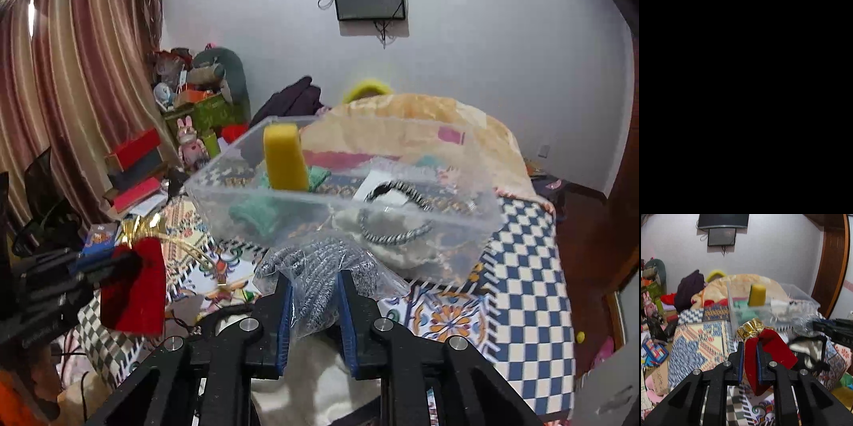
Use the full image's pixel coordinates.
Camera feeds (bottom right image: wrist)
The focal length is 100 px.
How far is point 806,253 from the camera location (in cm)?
147.0

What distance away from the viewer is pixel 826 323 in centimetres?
13.9

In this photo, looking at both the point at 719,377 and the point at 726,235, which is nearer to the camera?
the point at 719,377

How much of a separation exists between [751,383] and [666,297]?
3.748ft

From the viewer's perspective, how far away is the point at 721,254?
4.074 ft

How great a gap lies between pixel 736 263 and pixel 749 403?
5.393 feet

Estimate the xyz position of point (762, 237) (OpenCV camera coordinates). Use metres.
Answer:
(0.238, -1.321, 1.188)

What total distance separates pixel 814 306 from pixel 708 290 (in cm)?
72.8

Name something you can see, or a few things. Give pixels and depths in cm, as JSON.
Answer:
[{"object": "red velvet pouch", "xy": [780, 348], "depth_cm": 12.6}]

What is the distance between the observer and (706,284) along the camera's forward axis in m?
0.858

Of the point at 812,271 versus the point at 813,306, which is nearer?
the point at 813,306

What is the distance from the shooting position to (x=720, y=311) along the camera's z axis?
12.28 inches

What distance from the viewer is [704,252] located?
1.144 meters

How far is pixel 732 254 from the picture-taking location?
1.287 metres

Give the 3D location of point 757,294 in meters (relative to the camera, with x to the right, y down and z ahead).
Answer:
(0.025, -0.062, 0.235)

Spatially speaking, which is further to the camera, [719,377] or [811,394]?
[719,377]

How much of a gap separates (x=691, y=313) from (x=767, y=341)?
0.886ft

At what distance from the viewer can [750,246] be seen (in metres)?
1.254
